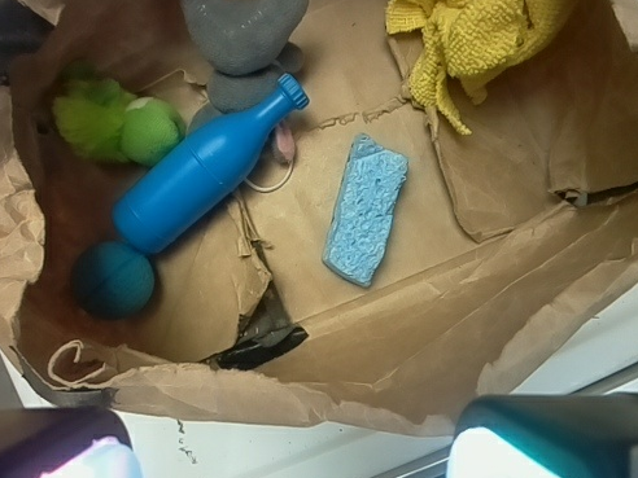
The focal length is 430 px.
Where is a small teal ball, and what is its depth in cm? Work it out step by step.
Pixel: (113, 279)
Edge pixels: (76, 261), (148, 301)
Span in pixels = sqrt((148 - 76)**2 + (301 - 261)**2) = 82 px
True span ~ 4.0 cm
Distance from the camera = focal length * true span / span in pixels = 430 * 4.0 / 82 = 21.0 cm
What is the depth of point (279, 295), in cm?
23.1
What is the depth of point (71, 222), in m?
0.232
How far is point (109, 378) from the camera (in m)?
0.108
